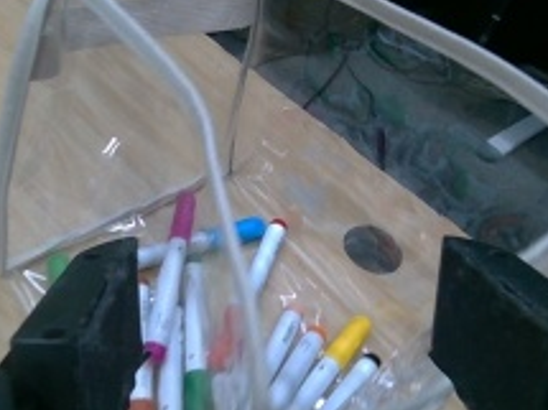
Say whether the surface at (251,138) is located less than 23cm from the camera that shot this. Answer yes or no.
No
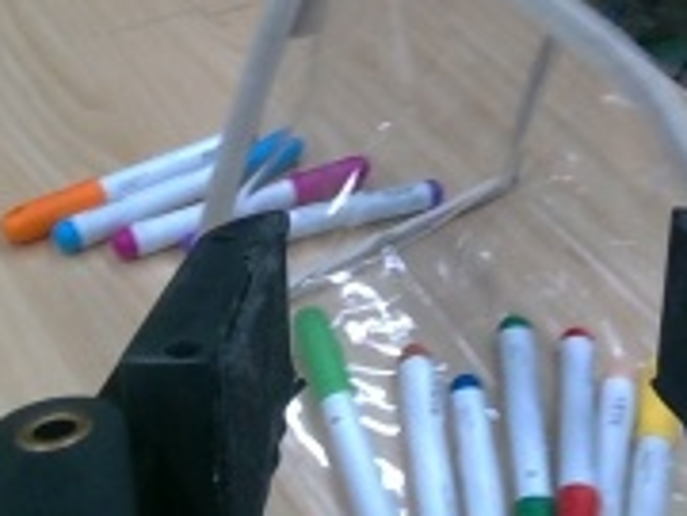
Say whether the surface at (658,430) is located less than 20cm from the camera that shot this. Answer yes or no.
No
